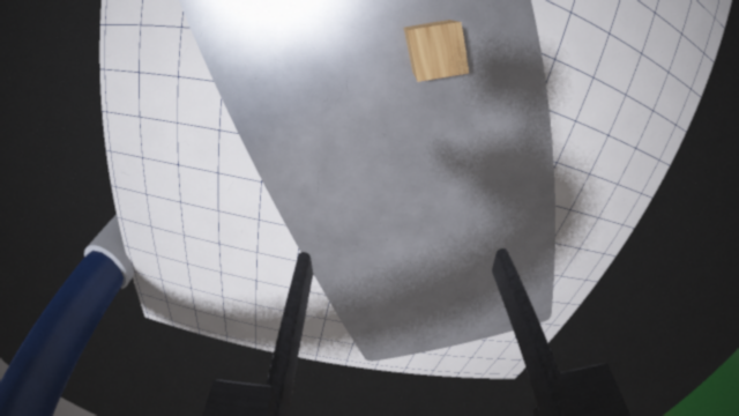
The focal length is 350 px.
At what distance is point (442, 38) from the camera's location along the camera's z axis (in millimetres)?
252

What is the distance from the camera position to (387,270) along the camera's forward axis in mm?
442

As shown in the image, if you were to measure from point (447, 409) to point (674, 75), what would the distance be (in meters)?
2.319

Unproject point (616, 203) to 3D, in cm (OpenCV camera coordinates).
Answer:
(32.4, -0.5, 38.4)

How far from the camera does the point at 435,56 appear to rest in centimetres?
26.0

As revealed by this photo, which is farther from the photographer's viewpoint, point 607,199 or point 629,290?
point 629,290

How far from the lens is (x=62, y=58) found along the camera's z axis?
0.857 m

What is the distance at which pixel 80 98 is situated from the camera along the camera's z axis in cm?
94.8

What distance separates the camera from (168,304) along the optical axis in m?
0.503

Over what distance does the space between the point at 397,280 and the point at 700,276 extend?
219.6 centimetres

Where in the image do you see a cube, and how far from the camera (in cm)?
(437, 50), 25.7 cm

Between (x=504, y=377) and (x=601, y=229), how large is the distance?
366mm

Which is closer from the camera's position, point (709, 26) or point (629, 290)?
point (709, 26)

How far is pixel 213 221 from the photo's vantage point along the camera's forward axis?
0.408m

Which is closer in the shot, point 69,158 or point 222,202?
point 222,202

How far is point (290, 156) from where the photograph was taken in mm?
358

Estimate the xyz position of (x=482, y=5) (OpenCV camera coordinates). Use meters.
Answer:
(0.102, -0.184, 0.271)

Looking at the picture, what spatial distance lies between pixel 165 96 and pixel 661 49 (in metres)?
0.555
